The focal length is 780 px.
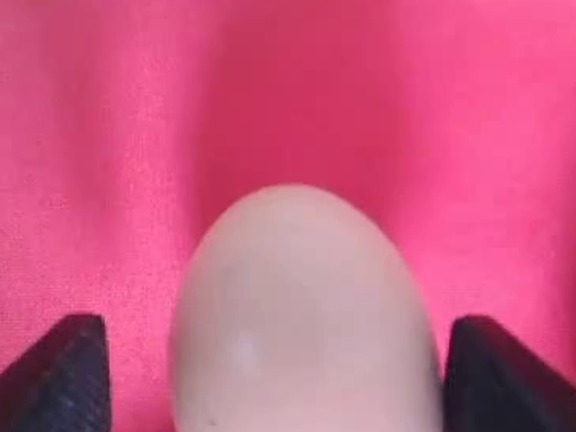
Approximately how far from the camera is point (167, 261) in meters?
0.142

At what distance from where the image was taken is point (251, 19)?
13.8cm

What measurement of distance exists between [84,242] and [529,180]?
0.081 meters

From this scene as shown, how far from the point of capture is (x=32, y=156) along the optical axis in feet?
0.454

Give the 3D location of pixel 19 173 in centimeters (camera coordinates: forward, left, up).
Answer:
(13.9, 4.8, 0.8)

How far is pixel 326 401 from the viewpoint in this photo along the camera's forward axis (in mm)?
106

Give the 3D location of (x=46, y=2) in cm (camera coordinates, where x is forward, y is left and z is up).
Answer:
(13.6, 4.3, 3.8)

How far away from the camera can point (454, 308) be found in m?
0.145

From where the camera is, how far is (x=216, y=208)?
0.141 metres

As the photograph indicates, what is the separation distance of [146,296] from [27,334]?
0.022 m

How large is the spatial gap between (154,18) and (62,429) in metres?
0.073

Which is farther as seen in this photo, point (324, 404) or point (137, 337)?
point (137, 337)

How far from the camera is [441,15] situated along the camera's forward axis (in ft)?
0.459

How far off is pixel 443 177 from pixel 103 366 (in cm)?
6.8

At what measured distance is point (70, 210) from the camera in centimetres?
14.0

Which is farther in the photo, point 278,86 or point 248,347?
point 278,86

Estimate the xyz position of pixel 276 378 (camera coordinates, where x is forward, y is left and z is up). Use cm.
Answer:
(10.7, 0.2, -2.2)

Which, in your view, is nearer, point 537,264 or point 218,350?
point 218,350

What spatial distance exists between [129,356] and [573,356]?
8.0 cm

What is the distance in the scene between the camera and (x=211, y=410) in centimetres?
11.0

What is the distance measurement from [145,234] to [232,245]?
0.100 feet
